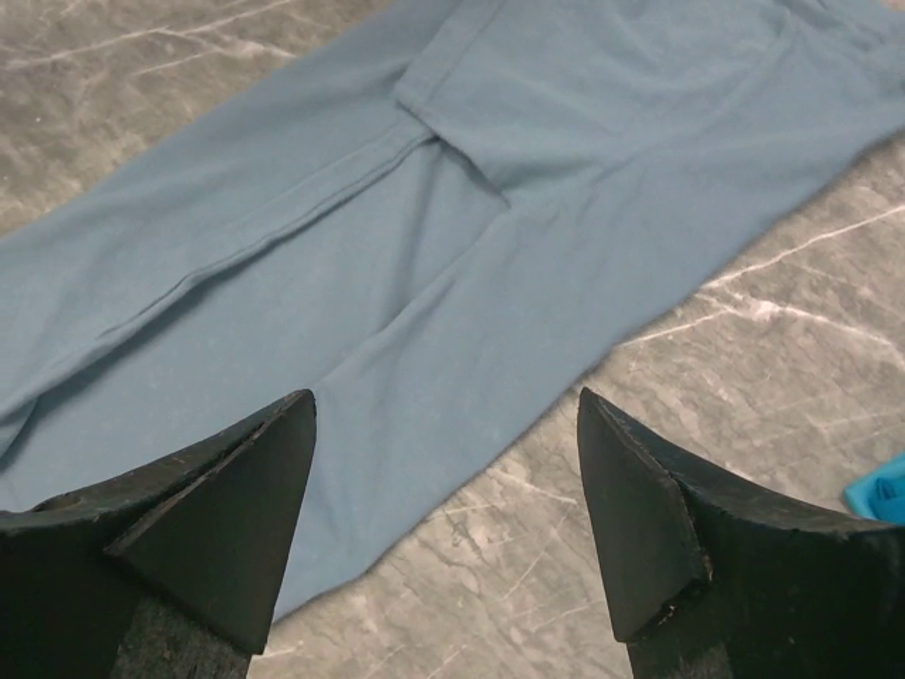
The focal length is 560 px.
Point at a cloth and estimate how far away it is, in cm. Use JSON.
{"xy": [416, 229], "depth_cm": 35.2}
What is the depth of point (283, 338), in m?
0.342
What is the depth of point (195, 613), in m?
0.086
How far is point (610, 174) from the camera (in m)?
0.359
